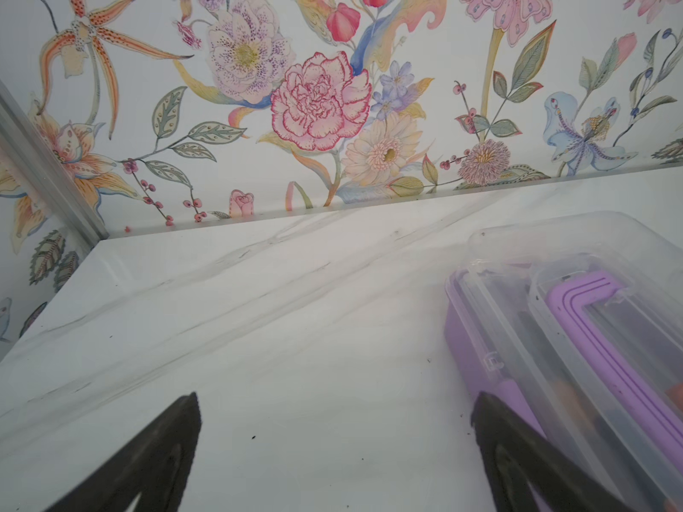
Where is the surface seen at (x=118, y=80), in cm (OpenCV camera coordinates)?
(-31.6, -23.3, 39.5)

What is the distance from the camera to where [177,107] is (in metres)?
0.424

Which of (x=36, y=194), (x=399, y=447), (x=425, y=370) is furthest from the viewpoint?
(x=36, y=194)

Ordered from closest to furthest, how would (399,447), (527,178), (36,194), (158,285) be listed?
(399,447)
(158,285)
(36,194)
(527,178)

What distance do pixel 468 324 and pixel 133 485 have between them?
22.3cm

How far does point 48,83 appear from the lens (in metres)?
0.390

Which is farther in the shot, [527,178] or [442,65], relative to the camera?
[527,178]

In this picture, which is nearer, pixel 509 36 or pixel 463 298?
pixel 463 298

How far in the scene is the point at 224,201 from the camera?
20.72 inches

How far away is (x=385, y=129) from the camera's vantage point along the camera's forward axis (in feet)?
1.551

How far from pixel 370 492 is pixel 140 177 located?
53.9cm

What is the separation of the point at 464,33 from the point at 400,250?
0.979 feet

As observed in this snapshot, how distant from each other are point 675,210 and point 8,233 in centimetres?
97.5

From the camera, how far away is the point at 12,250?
408mm

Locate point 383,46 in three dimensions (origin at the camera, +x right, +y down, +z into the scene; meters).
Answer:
(0.059, -0.277, 0.400)

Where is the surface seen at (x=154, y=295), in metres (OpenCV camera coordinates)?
(-0.257, 0.051, 0.392)

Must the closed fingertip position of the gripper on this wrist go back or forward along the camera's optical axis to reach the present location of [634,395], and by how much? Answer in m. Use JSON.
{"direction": "forward", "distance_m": 0.049}

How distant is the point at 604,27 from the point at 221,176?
2.036 ft

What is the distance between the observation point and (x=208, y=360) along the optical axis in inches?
12.45

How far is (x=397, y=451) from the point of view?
244mm

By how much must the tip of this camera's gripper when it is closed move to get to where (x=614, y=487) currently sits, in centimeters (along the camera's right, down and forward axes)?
(13.3, 5.6, 4.7)

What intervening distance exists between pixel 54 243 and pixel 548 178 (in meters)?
0.891

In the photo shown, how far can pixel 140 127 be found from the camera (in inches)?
17.19

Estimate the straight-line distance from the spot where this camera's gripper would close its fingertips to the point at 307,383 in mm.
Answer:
209

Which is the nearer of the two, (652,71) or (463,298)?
(463,298)

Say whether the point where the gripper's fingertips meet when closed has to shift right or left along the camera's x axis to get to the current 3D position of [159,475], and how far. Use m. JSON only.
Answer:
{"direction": "left", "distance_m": 0.047}

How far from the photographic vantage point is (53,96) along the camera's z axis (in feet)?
1.311
